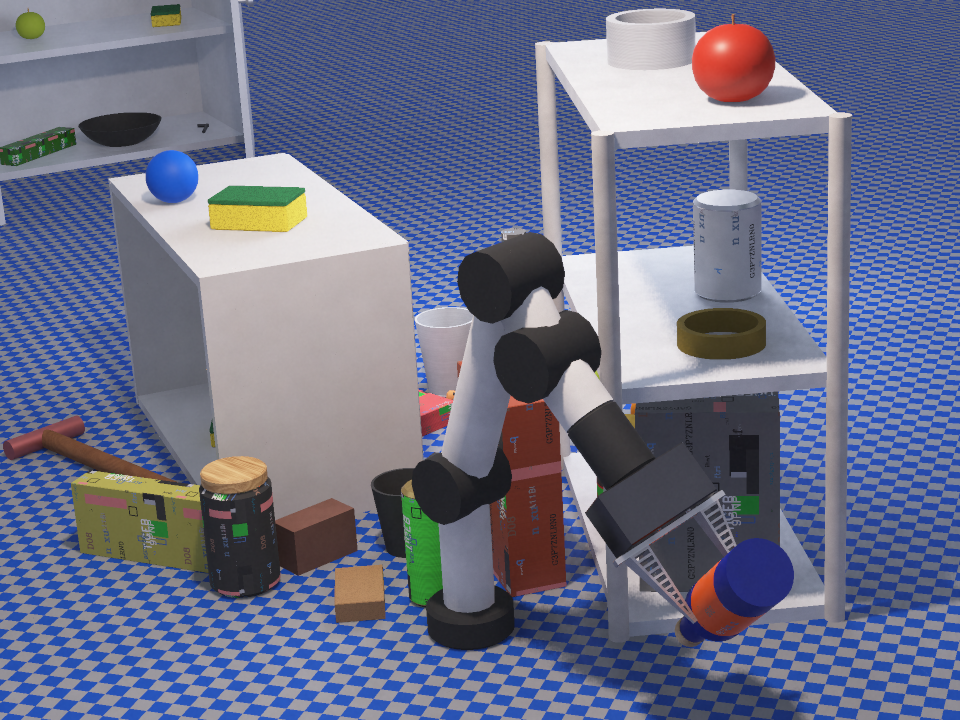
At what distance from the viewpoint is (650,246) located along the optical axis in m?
3.229

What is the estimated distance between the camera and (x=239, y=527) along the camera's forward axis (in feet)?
6.748

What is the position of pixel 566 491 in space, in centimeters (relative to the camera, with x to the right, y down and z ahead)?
(10.5, 15.9, 231.0)

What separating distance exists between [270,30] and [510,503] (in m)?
3.540

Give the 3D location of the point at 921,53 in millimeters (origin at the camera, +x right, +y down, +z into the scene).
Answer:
(1059, -735, 4574)

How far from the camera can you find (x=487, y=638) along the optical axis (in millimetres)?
1950

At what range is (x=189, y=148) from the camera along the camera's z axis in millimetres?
4051

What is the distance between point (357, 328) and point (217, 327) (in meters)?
0.166

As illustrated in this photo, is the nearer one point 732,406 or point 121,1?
point 732,406

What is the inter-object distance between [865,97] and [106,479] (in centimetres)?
246.0

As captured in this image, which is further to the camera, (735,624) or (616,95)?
(616,95)

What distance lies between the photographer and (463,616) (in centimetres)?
195.0

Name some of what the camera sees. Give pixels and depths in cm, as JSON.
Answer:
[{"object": "hammer", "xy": [73, 449], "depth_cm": 246.6}]

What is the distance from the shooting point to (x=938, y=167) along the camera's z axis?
11.815 ft

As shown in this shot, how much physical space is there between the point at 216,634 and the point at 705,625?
570mm

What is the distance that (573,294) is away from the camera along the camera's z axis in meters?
2.150

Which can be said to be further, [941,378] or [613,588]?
[941,378]

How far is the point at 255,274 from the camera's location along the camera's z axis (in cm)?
214.2
